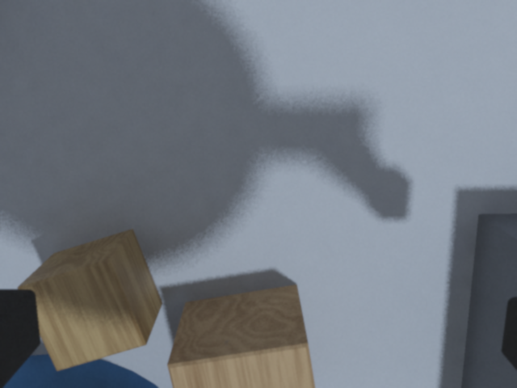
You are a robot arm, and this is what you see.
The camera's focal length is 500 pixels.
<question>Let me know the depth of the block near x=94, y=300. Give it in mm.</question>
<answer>136 millimeters from the camera.</answer>
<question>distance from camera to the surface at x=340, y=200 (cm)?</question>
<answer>The depth is 15.8 centimeters.</answer>
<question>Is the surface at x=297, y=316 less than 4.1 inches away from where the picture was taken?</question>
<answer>no</answer>
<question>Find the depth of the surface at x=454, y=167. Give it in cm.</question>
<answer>Depth: 15.6 centimeters.</answer>
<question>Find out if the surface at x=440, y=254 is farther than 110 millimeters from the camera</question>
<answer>yes</answer>
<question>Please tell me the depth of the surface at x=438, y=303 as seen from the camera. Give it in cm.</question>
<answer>I'd estimate 16.7 centimeters.</answer>
